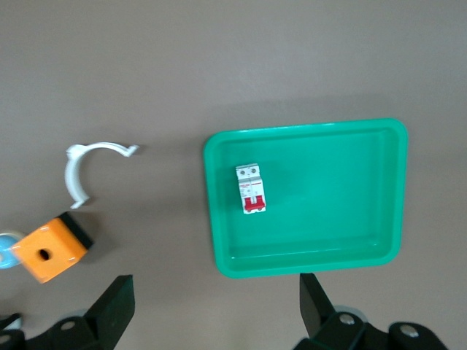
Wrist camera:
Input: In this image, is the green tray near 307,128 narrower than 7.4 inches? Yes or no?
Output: no
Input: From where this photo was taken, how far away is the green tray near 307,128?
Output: 45.1 centimeters
